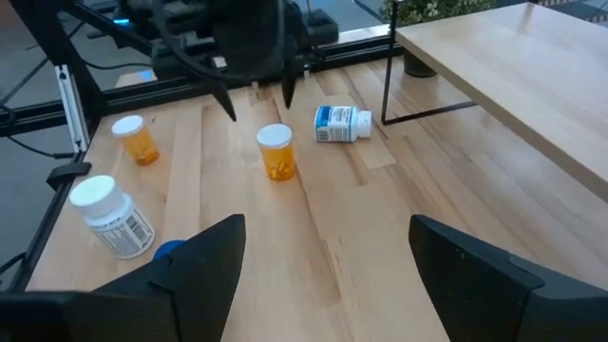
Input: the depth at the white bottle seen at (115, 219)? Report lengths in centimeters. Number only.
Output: 31.5
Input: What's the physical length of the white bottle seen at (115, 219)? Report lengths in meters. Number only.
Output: 0.099
